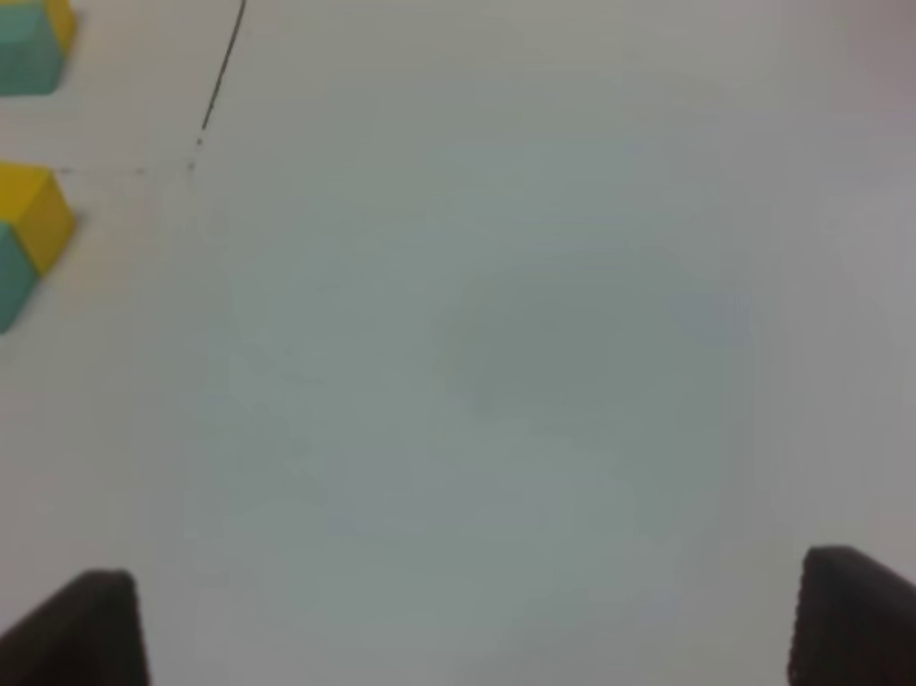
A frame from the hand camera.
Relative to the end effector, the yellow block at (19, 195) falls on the left.
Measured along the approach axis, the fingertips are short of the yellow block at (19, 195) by 34.8 centimetres.
